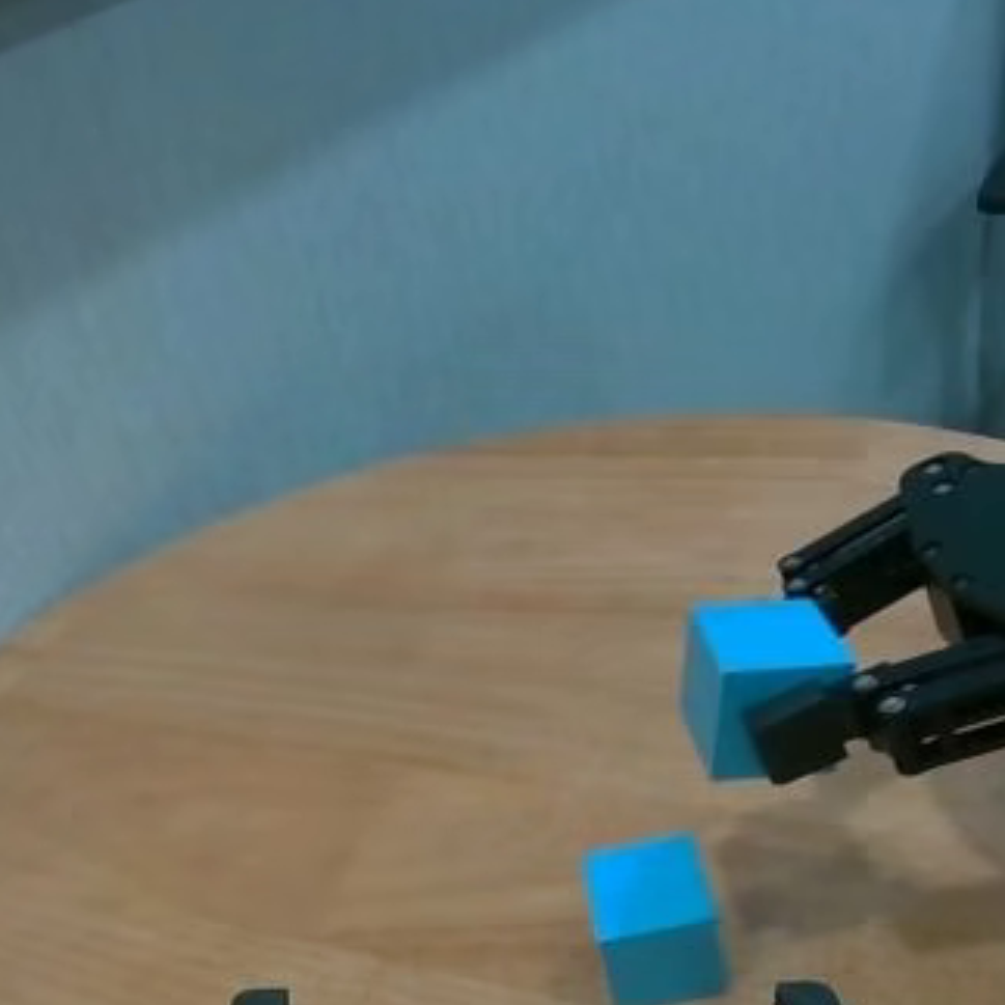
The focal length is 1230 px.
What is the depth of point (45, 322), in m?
0.523
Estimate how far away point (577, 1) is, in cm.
72.0
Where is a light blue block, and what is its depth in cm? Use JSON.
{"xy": [651, 910], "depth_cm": 30.3}
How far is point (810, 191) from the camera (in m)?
0.989
